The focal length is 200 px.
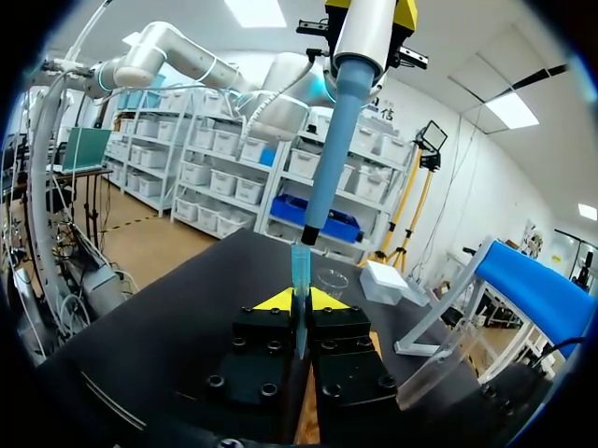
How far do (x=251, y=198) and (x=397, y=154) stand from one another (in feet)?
4.92

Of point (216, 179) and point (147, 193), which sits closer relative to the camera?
point (216, 179)

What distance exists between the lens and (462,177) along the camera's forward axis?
6.581 ft

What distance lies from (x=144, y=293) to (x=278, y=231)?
1887mm

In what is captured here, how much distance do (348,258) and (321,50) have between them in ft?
7.02

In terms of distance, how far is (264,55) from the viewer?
6.712ft

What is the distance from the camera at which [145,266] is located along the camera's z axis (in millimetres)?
1187

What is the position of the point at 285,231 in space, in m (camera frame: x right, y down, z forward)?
(-0.189, 0.134, 2.115)

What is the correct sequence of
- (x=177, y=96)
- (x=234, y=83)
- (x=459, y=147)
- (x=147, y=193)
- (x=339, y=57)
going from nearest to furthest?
(x=339, y=57), (x=234, y=83), (x=177, y=96), (x=459, y=147), (x=147, y=193)

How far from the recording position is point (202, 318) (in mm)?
254

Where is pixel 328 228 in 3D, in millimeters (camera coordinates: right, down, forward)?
(227, 86, 1756)

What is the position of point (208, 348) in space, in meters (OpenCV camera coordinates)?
(-0.130, 0.180, 0.206)

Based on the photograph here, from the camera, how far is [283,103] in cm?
29.0

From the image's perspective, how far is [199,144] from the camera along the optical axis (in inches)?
76.09

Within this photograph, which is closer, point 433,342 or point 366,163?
point 433,342

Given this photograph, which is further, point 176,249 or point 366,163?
point 366,163

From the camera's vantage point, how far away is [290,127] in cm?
32.5

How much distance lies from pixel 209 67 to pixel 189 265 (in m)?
0.54

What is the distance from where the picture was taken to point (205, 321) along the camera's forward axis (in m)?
0.25

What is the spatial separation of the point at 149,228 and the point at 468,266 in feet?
8.23

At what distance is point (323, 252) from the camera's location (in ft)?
6.71

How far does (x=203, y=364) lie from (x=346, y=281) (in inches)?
11.50

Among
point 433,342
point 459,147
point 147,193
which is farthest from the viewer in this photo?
point 147,193
